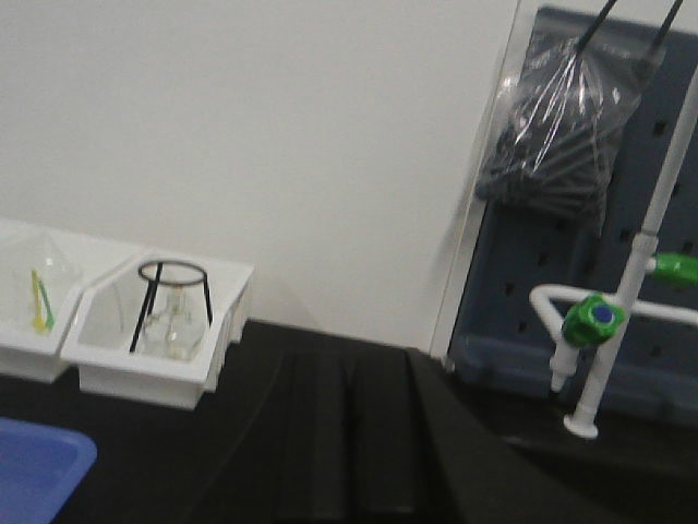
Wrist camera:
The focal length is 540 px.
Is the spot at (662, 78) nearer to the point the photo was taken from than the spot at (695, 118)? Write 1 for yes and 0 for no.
0

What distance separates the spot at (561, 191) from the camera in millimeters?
703

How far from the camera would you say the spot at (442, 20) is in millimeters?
746

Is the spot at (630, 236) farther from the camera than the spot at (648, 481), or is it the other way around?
spot at (630, 236)

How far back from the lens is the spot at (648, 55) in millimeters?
698

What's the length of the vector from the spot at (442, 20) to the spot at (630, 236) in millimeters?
404

